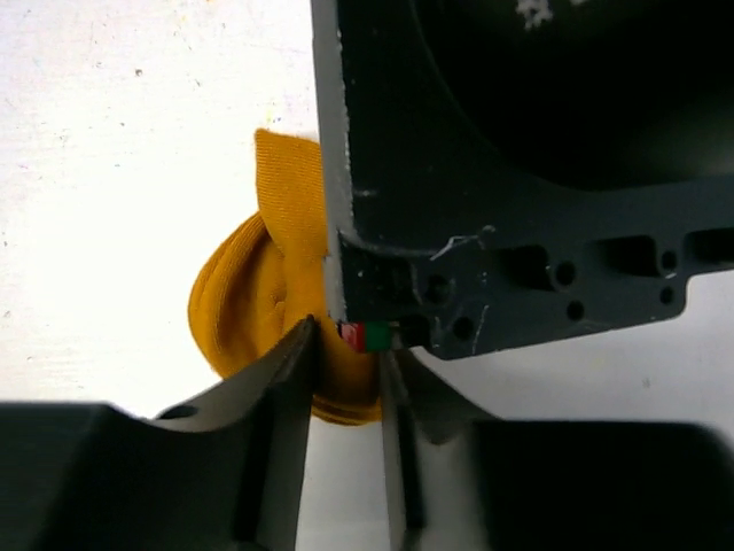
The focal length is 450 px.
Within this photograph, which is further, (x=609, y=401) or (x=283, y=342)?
(x=609, y=401)

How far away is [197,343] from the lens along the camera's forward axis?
16.5 centimetres

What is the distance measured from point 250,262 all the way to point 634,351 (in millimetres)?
160

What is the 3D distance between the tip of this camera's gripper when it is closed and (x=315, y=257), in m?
0.029

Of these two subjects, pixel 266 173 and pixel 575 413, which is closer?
pixel 266 173

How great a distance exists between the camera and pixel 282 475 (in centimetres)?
9.2

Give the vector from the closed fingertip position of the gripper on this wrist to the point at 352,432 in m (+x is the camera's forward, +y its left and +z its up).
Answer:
(0.029, -0.001, -0.043)

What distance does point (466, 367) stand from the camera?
182mm

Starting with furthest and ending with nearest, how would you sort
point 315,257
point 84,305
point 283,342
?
point 84,305 → point 315,257 → point 283,342

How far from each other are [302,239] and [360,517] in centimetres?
11.1

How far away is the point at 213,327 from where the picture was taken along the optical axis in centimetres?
16.1

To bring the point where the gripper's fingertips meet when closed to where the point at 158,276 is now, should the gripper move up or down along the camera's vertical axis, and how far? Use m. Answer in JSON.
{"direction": "up", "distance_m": 0.019}

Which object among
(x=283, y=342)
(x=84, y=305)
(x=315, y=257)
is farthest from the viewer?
(x=84, y=305)

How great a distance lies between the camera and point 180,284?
0.590 feet

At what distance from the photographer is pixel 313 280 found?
157mm

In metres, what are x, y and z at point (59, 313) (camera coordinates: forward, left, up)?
(0.177, 0.122, -0.014)

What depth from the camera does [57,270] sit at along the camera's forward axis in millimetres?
179

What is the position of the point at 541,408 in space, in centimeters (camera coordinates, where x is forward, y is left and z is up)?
(18.2, -7.2, -5.3)

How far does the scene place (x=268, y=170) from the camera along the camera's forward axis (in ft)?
0.518

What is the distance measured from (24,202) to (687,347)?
280 millimetres

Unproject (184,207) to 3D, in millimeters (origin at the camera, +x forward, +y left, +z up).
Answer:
(182, 74, 29)

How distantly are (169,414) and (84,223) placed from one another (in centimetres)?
14.3

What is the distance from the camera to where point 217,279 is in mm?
163

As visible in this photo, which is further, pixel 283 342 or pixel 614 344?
pixel 614 344

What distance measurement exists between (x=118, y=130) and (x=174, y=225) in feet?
0.153

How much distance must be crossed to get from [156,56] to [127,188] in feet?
0.187

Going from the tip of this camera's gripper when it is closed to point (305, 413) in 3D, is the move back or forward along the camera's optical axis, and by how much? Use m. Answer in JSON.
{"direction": "back", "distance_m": 0.026}
